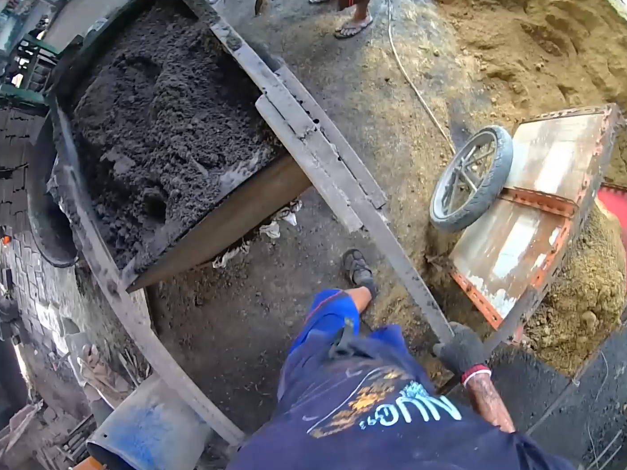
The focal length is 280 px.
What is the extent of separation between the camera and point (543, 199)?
576mm

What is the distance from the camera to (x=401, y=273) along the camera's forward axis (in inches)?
18.48

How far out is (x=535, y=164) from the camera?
67.9 centimetres

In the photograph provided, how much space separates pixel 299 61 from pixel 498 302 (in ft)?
4.832

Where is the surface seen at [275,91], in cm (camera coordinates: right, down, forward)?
(-7.1, -25.9, 44.7)

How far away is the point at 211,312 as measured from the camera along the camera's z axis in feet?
4.490

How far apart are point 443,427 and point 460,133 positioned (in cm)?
146.9

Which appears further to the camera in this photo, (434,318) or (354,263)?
(354,263)

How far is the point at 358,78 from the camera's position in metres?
1.294

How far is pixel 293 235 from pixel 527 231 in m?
1.014

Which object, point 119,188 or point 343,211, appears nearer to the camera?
point 343,211

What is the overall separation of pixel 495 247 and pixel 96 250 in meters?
1.130

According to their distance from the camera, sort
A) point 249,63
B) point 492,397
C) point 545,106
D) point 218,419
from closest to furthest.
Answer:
point 492,397
point 249,63
point 218,419
point 545,106

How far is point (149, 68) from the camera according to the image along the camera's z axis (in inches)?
19.38

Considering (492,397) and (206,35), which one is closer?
(492,397)

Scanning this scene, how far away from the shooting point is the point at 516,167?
79.0cm

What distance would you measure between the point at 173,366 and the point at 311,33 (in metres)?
1.683

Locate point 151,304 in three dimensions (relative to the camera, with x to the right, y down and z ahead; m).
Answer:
(-0.982, 0.398, 1.408)

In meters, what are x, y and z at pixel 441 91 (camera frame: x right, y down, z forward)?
(0.692, -0.810, 1.256)

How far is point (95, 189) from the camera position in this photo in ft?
1.861

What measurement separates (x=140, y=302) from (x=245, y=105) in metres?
1.428

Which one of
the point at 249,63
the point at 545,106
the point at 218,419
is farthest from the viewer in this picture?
the point at 545,106

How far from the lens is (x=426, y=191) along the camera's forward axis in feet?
4.152
